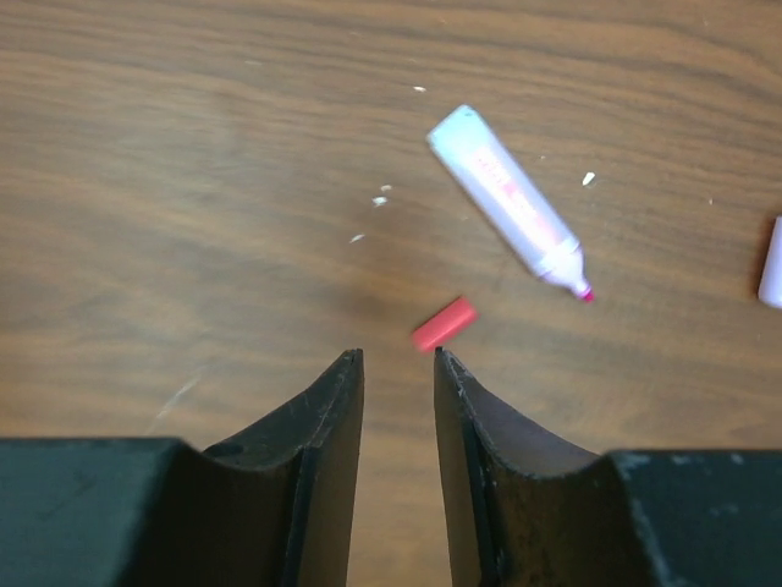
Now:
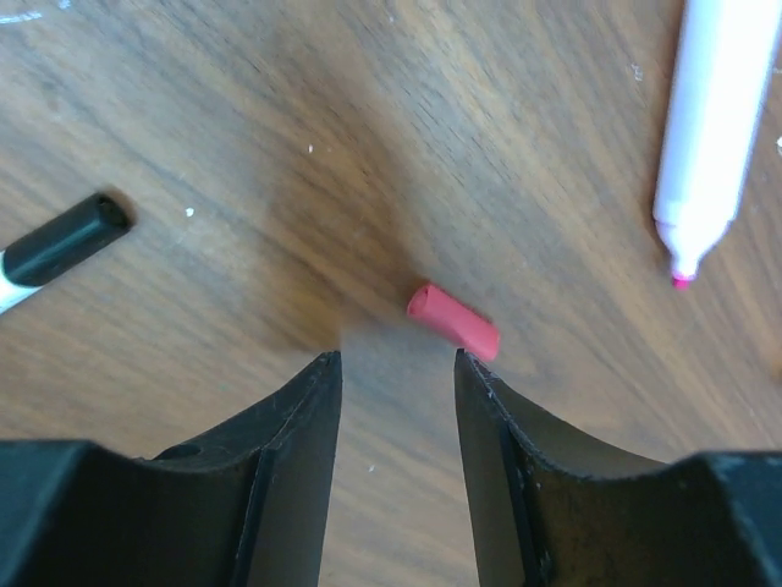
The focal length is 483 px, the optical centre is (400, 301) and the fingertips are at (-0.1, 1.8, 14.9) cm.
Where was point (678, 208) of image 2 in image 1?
[545, 261]
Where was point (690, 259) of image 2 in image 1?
[579, 281]
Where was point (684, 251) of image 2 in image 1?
[571, 279]
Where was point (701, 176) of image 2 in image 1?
[538, 241]
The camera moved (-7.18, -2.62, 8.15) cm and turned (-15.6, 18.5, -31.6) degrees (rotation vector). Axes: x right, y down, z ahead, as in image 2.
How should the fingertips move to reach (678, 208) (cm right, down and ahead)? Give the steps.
In image 1: (545, 261)
Lens distortion: small
With the camera's turn undone = (545, 261) rotated by (15.6, -18.5, 31.6) degrees = (429, 175)
Disparity in x = 429 - 678 = -249 px
Pixels from centre = 429 - 400 = 29 px
Depth = (focal length * move right - pixels from centre * move ahead) / disparity = (483 * (-7.18) - 29 * 8.15) / (-249) = (-3467.94 - 236.35) / (-249) = -3704.29 / (-249) = 14.9 cm
Right of the camera = (x - centre x) * depth / focal length = (678 - 400) * 14.9 / 483 = 8.6 cm
Down from the camera = (y - centre y) * depth / focal length = (208 - 301) * 14.9 / 483 = -2.9 cm
From the fingertips = (right, down, depth) - fingertips = (8.6, -2.9, 14.9) - (-0.1, 1.8, 14.9) = (8.7, -4.7, 0.0) cm
Between the fingers? no
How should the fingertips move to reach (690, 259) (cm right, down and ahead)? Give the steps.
In image 1: (579, 281)
Lens distortion: small
With the camera's turn undone = (579, 281) rotated by (15.6, -18.5, 31.6) degrees = (444, 210)
Disparity in x = 444 - 690 = -246 px
Pixels from centre = 444 - 400 = 44 px
Depth = (focal length * move right - pixels from centre * move ahead) / disparity = (483 * (-7.18) - 44 * 8.15) / (-246) = (-3467.94 - 358.6) / (-246) = -3826.54 / (-246) = 15.6 cm
Right of the camera = (x - centre x) * depth / focal length = (690 - 400) * 15.6 / 483 = 9.4 cm
Down from the camera = (y - centre y) * depth / focal length = (259 - 301) * 15.6 / 483 = -1.4 cm
From the fingertips = (right, down, depth) - fingertips = (9.4, -1.4, 15.6) - (-0.1, 1.8, 14.9) = (9.5, -3.2, 0.7) cm
Between the fingers? no
